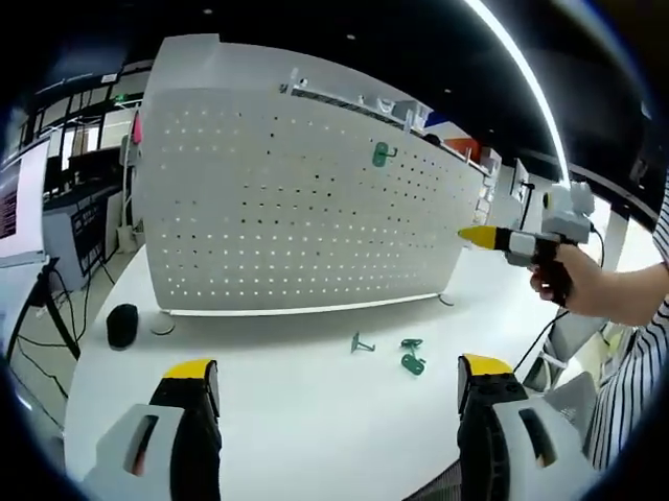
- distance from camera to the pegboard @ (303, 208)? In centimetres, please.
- 33.5 centimetres
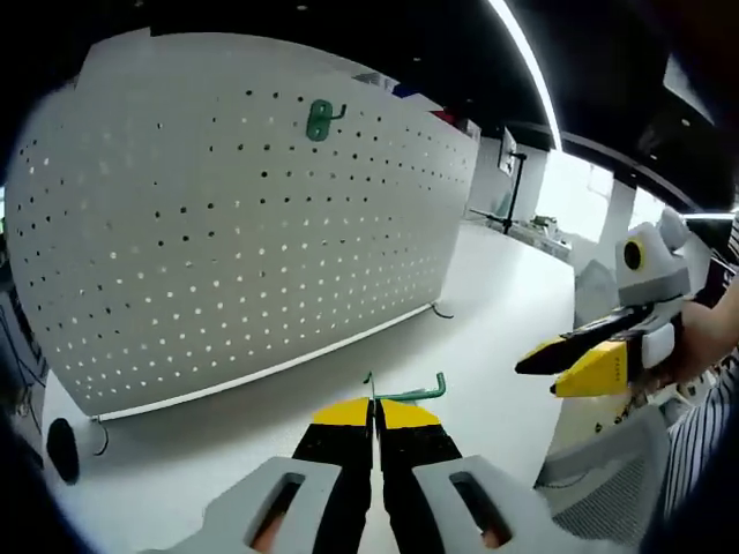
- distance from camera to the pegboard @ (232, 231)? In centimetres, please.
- 19.9 centimetres
